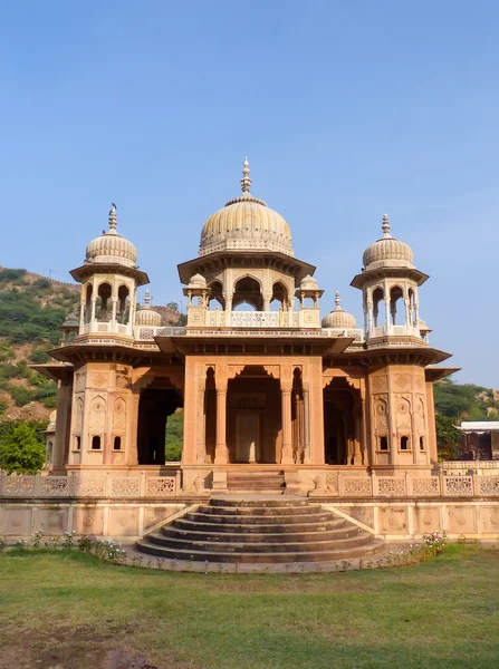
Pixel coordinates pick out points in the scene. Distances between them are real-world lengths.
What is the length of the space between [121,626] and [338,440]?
20.2 meters

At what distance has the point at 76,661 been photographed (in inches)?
245

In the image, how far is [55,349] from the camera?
66.9 feet

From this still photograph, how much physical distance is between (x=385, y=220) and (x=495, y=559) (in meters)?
14.3

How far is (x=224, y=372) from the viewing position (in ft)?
61.1

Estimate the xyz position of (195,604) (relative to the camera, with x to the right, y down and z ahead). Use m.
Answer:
(-0.85, 4.27, 8.55)

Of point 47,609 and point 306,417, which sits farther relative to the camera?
point 306,417

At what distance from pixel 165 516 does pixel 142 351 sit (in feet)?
23.9

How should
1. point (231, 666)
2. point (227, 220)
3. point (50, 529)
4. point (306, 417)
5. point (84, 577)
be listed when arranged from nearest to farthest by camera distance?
point (231, 666), point (84, 577), point (50, 529), point (306, 417), point (227, 220)

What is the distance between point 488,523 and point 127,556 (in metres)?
9.81

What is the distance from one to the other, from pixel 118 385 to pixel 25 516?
651cm

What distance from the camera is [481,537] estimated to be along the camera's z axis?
1495cm

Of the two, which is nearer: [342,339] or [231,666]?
[231,666]

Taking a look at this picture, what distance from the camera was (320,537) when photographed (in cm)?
1303

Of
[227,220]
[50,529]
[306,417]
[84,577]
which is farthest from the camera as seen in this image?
[227,220]

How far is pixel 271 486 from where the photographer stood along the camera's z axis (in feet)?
56.8

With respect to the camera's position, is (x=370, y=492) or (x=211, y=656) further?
(x=370, y=492)

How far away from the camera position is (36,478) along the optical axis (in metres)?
15.1

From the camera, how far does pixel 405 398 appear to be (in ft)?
66.9

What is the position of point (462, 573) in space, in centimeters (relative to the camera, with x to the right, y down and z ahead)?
(443, 498, 1128)

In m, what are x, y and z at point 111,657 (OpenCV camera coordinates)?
(-1.62, 3.77, 6.33)

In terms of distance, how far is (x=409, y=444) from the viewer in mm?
20125

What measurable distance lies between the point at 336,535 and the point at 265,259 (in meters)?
11.8
